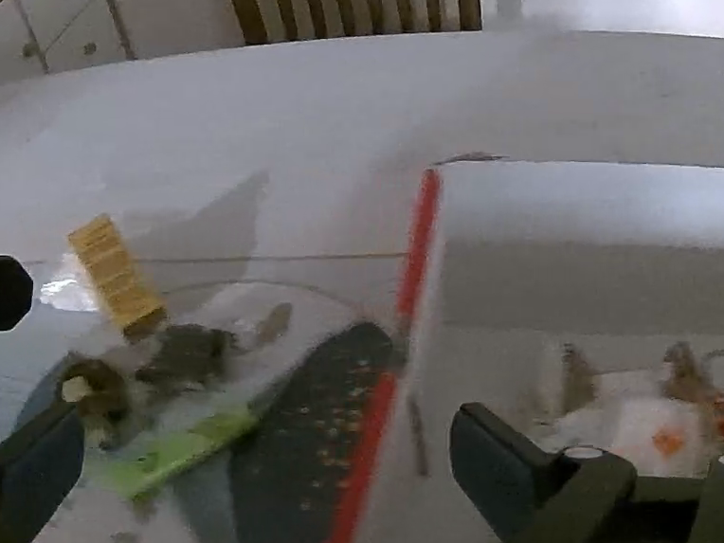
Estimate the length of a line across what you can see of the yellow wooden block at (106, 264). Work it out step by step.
Physical size: about 7.9 cm
Opposite edges: (82, 226), (150, 335)
Size in pixels = sqrt((150 - 82)^2 + (335 - 226)^2) = 128 px
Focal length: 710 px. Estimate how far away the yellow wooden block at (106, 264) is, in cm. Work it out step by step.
Depth = focal length * physical size / size in pixels = 710 * 7.9 / 128 = 43.8 cm
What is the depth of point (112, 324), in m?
0.44
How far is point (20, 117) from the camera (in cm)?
69.3
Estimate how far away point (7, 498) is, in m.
0.09
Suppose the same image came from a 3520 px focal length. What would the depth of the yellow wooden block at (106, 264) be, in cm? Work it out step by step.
Depth = focal length * physical size / size in pixels = 3520 * 7.9 / 128 = 217.2 cm
